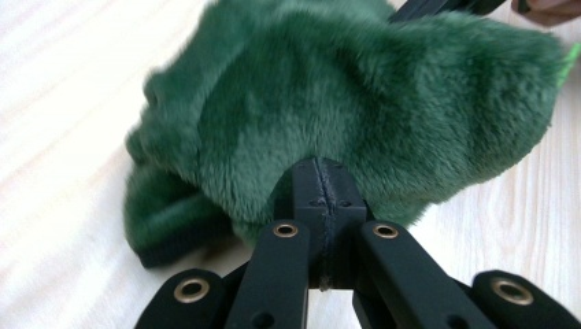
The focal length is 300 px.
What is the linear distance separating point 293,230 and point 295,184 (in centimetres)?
1.7

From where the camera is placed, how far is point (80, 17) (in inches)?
7.34

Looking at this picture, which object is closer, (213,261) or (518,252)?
(213,261)

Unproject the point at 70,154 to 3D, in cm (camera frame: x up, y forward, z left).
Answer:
(0.5, 13.9, 10.4)

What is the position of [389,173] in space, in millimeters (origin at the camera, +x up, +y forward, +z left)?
(-3, 87, -29)

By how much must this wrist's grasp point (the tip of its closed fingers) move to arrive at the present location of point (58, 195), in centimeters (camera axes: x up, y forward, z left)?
(-0.6, 1.5, 11.1)

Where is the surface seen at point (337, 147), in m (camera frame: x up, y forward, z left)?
(0.005, 0.092, -0.014)

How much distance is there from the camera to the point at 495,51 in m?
0.077

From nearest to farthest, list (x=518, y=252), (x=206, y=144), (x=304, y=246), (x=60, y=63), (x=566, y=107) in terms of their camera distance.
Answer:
1. (x=304, y=246)
2. (x=206, y=144)
3. (x=518, y=252)
4. (x=60, y=63)
5. (x=566, y=107)

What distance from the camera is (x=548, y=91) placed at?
82 mm

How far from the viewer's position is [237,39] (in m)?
0.105

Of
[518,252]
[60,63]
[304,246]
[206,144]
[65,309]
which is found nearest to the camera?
[304,246]

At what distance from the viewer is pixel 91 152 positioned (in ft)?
0.462

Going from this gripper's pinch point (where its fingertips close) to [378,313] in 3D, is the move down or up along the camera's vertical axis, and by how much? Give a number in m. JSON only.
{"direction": "down", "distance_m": 0.025}

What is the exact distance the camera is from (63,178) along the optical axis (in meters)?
0.133

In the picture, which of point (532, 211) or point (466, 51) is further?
point (532, 211)

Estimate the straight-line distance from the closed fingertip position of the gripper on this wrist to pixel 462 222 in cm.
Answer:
8.7

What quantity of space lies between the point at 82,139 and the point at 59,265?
60 millimetres

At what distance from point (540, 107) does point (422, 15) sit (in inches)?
2.24

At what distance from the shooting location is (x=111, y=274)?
11.6 centimetres

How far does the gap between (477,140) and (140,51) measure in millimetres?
182

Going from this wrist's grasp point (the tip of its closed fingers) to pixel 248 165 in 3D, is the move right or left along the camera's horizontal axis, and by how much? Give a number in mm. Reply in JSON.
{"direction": "left", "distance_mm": 22}

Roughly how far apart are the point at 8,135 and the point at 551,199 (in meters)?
0.280

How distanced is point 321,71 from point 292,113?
0.68 inches

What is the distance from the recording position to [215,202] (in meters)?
0.088

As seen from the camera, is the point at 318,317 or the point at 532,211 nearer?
the point at 318,317

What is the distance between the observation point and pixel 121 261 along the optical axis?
0.391 ft
